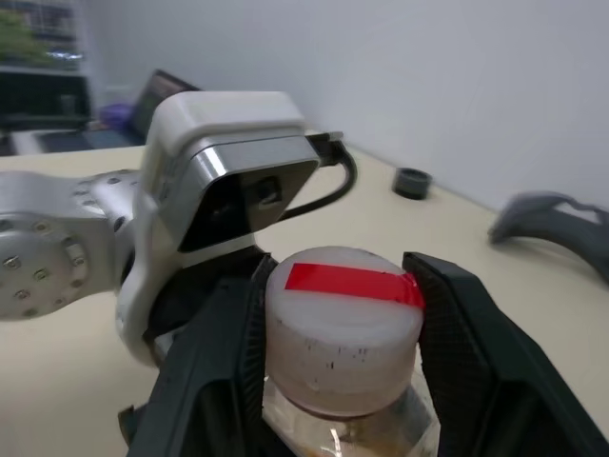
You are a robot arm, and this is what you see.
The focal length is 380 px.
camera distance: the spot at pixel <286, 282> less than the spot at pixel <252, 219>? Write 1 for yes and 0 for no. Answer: 1
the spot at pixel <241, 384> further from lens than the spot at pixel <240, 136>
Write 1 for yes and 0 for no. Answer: 0
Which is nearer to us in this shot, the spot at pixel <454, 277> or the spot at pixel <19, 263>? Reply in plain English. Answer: The spot at pixel <454, 277>.
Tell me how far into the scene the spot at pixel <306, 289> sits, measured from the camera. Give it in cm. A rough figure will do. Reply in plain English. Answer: About 9cm from the camera.
